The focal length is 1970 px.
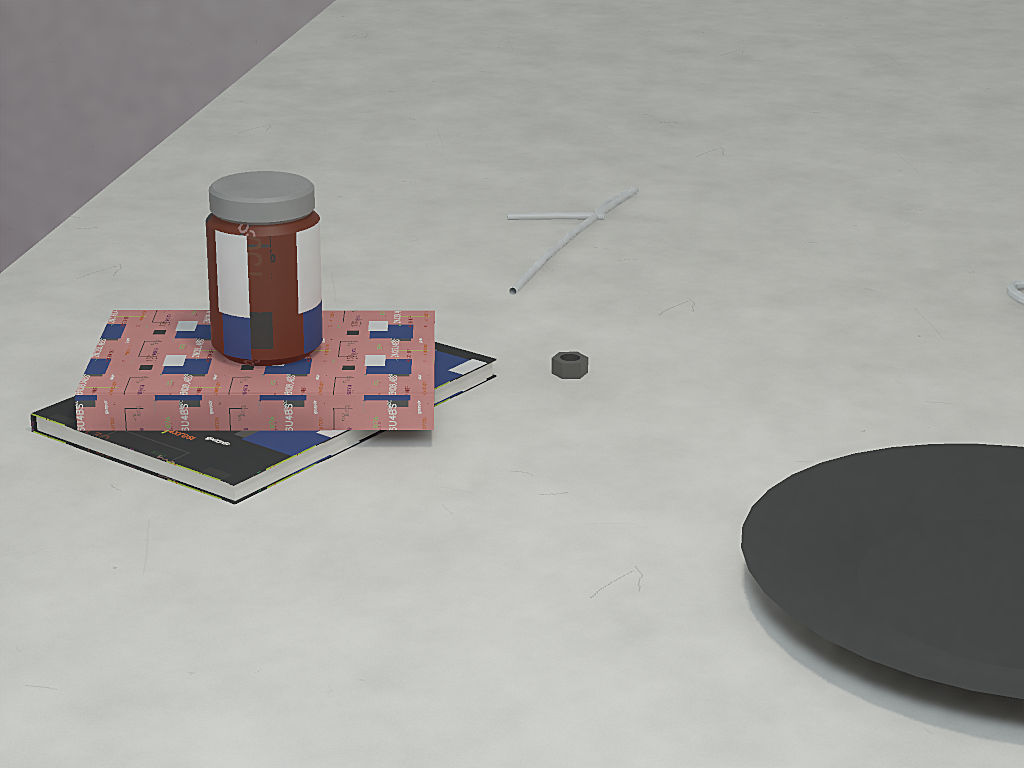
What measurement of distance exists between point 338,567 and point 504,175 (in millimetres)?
693

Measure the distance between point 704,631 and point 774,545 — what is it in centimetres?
6.8

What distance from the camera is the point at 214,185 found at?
108.2cm

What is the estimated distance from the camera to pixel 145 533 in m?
0.977

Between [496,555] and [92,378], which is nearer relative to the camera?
[496,555]

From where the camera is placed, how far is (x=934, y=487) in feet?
3.319

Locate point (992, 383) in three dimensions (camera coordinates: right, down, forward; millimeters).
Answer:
(288, 0, 1178)

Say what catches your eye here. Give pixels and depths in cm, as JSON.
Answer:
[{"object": "book", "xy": [224, 393], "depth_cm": 106.1}, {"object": "nut", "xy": [569, 365], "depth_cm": 117.2}]

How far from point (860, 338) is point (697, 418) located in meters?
0.176

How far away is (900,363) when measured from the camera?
120.7cm

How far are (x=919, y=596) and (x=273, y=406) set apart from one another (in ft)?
1.186

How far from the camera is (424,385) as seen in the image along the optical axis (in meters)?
1.074

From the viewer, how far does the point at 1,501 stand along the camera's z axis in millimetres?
1009

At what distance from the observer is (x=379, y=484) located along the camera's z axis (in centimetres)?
103.4

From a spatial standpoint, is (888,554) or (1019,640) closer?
(1019,640)

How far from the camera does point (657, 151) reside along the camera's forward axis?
1659 millimetres

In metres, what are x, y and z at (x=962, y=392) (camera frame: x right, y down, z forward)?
(0.266, 0.005, 1.164)

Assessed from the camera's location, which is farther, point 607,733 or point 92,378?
point 92,378
